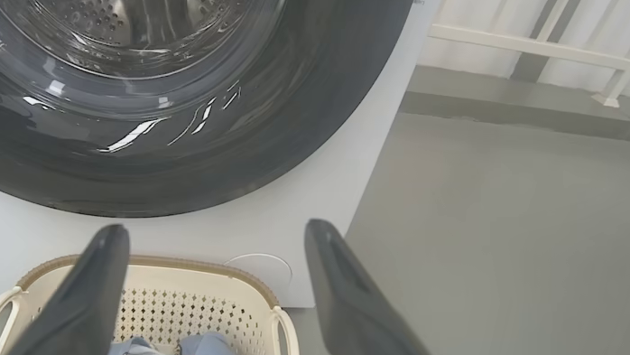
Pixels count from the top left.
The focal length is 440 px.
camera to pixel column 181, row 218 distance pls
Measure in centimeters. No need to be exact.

From the viewpoint of this photo, pixel column 181, row 218 is 50 cm away.

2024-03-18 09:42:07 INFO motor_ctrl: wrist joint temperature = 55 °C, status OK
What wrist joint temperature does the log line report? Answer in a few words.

55 °C

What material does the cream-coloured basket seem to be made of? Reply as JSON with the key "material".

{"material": "plastic"}

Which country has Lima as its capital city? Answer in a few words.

Peru

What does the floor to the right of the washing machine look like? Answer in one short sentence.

It is a plain, smooth grey floor.

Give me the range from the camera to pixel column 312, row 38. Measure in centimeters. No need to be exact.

The estimated depth of pixel column 312, row 38 from the camera is 37 cm.

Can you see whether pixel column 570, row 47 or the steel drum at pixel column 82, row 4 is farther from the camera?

In terms of distance to the camera, between pixel column 570, row 47 and the steel drum at pixel column 82, row 4 the larger belongs to pixel column 570, row 47.

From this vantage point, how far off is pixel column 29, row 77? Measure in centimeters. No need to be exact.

The camera sees pixel column 29, row 77 at a depth of 37 cm.

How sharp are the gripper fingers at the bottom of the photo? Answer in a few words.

Somewhat blurry and soft.

